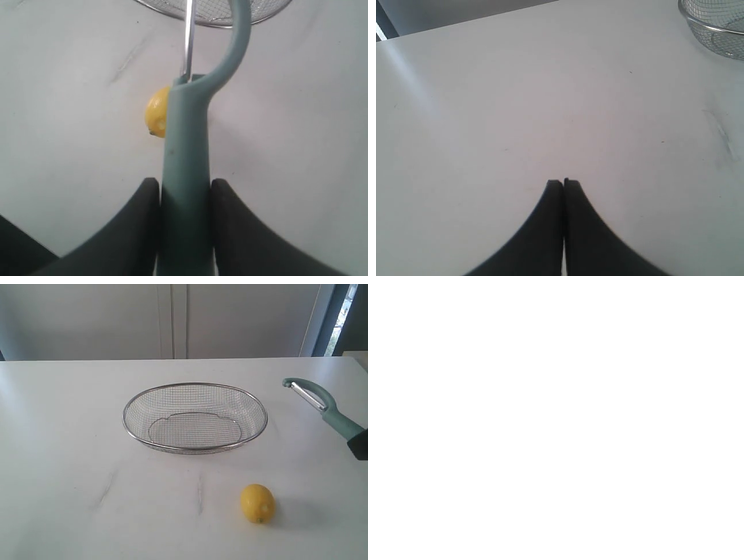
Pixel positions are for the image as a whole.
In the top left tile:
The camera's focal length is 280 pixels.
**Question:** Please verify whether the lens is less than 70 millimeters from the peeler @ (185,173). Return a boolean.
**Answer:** false

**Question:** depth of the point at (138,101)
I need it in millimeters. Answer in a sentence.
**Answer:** The point at (138,101) appears at a camera distance of 380 millimeters.

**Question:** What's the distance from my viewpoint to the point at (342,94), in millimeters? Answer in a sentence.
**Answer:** The estimated depth of the point at (342,94) from the camera is 376 millimeters.

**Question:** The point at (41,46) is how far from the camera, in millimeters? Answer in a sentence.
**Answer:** The point at (41,46) sits 396 millimeters from the camera.

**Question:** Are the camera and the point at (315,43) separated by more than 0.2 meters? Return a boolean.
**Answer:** true

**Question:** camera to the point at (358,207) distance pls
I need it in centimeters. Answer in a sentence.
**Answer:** The z-distance from the camera to the point at (358,207) is 34.9 centimeters.

